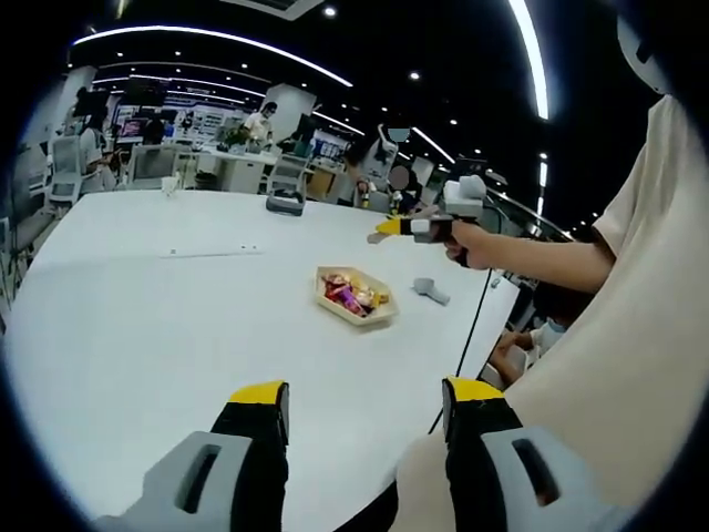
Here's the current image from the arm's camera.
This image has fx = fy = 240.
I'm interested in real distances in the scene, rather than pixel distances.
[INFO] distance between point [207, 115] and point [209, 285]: 6135 millimetres
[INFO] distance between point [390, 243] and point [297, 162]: 2305 millimetres
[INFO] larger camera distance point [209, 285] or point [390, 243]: point [390, 243]
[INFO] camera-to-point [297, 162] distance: 2744 millimetres
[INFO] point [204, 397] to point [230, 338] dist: 115 millimetres
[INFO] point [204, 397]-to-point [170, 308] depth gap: 82 millimetres
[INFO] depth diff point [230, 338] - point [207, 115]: -3458 millimetres
